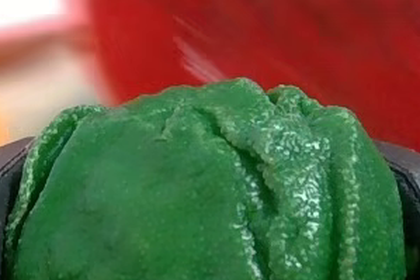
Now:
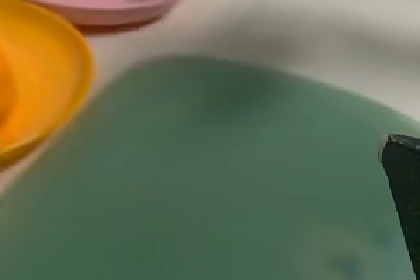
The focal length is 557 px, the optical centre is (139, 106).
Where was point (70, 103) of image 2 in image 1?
out of view
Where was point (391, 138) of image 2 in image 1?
on the gripper
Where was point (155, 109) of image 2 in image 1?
hidden
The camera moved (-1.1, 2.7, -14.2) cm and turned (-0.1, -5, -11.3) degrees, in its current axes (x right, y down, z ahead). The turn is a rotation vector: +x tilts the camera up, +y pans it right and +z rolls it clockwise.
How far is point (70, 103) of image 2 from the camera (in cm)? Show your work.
In image 1: out of view, so can't triangulate
Estimated depth ≈ 30.8 cm
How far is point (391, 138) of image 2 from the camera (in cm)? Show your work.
In image 1: it moves with the camera, so can't triangulate
Estimated depth ≈ 9.8 cm
